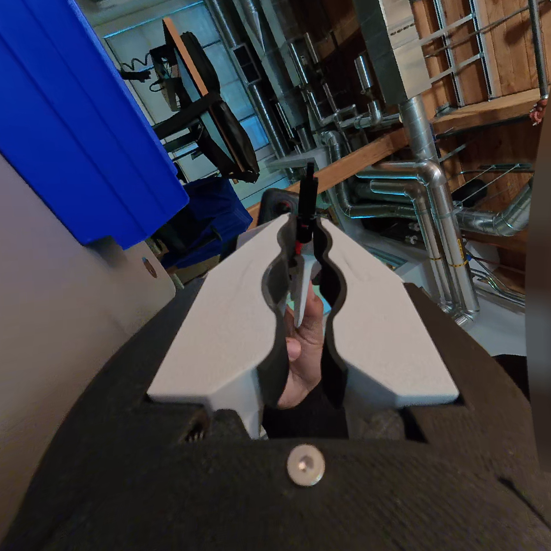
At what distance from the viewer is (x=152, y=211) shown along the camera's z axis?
0.29m

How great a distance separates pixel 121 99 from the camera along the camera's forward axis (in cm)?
25.2

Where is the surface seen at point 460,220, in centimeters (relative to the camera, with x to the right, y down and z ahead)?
(169.1, -51.1, 260.9)

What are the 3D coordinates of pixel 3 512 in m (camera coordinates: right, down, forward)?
(-0.091, 0.080, 0.127)

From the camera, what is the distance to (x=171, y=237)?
85.76 inches

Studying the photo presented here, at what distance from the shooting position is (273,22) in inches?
156.95

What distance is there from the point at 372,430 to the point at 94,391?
0.186 feet

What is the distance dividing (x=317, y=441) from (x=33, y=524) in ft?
0.14

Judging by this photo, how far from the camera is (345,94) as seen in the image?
3.99 metres

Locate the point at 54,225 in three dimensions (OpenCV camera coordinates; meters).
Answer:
(-0.173, -0.043, 0.273)

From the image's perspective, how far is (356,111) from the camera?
3.76 metres

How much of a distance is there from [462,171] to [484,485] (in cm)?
388.3

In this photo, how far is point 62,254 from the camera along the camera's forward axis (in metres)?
0.26

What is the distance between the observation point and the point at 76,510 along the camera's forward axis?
2.18 inches

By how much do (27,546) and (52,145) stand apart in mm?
284

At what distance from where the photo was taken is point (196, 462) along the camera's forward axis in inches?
2.16

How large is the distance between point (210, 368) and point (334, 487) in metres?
0.04

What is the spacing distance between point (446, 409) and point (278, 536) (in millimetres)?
38
